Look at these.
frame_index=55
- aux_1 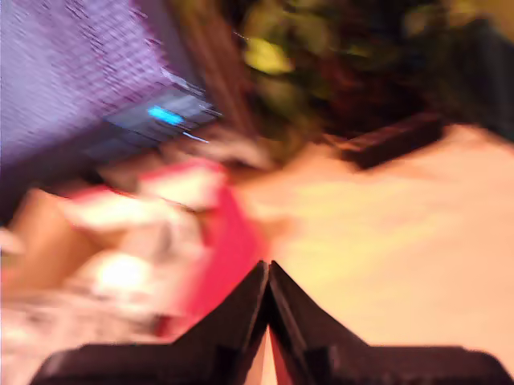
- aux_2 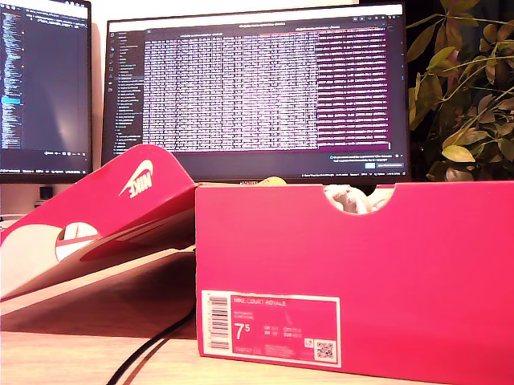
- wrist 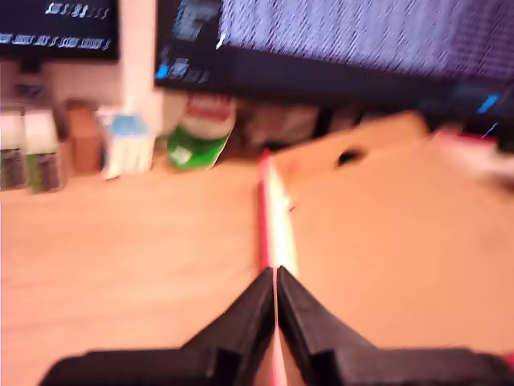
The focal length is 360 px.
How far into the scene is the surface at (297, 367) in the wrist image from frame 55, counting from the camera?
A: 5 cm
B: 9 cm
B
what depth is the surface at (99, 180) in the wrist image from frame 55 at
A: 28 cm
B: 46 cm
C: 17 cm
B
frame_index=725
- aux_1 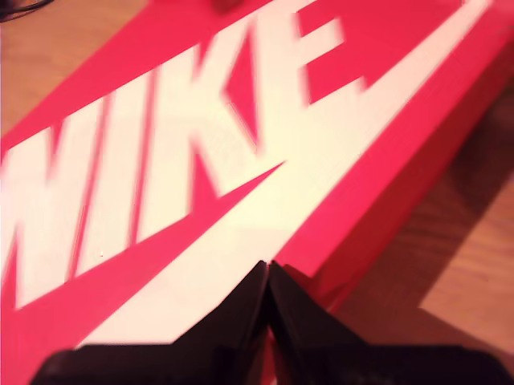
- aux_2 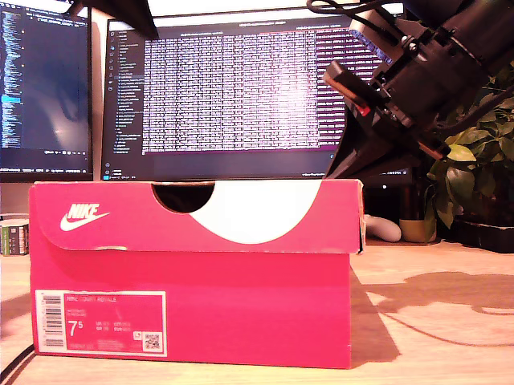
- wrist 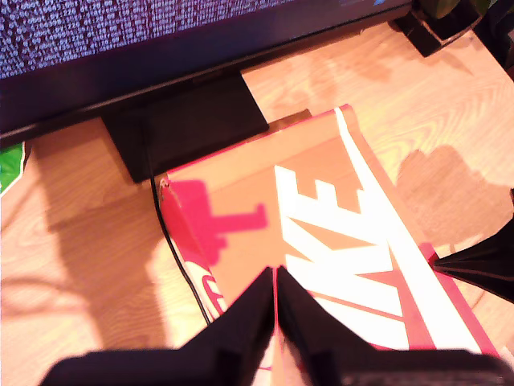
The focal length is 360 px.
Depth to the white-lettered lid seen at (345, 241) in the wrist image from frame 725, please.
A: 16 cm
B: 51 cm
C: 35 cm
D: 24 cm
C
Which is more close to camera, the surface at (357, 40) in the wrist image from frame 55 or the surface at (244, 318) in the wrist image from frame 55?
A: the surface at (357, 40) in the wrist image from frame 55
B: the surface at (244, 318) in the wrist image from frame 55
B
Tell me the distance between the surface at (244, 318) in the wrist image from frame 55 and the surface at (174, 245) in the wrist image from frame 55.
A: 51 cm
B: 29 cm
B
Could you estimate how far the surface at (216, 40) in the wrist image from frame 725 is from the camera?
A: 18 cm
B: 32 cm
B
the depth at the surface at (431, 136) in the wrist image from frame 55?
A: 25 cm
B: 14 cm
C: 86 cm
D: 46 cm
D
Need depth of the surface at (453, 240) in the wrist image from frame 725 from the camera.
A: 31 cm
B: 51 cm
B
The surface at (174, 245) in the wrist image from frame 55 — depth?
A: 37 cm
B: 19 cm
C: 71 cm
A
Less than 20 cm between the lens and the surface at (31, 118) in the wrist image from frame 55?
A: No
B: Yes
A
